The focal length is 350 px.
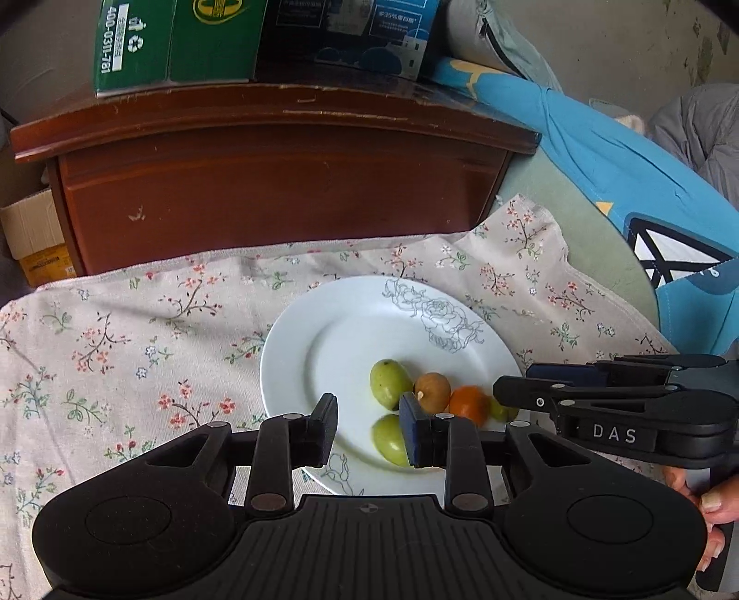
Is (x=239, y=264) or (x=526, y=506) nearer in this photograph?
(x=526, y=506)

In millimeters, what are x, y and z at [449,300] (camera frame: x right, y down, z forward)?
(74, -17, 310)

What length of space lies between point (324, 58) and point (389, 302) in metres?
0.362

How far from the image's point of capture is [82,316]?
21.5 cm

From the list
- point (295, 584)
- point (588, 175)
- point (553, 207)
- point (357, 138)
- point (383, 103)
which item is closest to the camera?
point (295, 584)

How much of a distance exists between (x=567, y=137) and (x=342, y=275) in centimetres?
28.3

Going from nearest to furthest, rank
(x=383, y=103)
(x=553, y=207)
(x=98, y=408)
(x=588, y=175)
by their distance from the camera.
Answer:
(x=98, y=408), (x=383, y=103), (x=588, y=175), (x=553, y=207)

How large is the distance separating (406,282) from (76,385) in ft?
0.963

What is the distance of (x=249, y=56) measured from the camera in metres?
0.162

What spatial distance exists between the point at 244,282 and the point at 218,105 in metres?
0.145

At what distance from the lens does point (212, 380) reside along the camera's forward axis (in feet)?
0.714

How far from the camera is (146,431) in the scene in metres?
0.180

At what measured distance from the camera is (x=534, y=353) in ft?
1.025

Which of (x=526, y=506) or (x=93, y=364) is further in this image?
(x=93, y=364)

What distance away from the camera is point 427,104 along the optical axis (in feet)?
0.788

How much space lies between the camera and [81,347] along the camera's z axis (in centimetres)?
20.1

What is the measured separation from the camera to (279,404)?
0.205 metres

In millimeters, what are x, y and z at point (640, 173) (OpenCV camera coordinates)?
(253, -136, 226)

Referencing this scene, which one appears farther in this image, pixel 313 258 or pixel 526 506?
pixel 313 258

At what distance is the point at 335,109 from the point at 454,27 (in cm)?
33.1

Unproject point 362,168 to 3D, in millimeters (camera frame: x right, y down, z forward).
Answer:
(-6, -132, 281)

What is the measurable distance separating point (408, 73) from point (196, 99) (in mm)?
345

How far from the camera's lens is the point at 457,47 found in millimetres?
389
